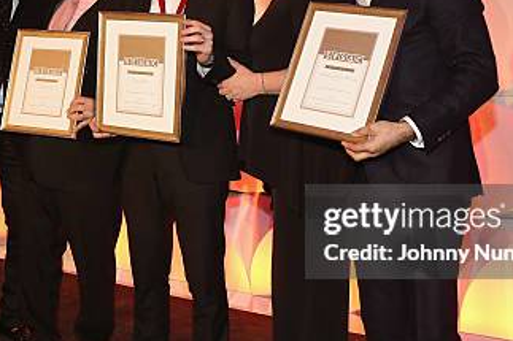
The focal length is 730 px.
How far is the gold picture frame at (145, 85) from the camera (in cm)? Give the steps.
Edges: (139, 12), (139, 138)
Physical span ≈ 38.1 cm
Span in the image = 138 − 12 = 126 px
Depth = focal length × physical span ÷ span in the image = 730 × 38.1 ÷ 126 = 220.7 cm
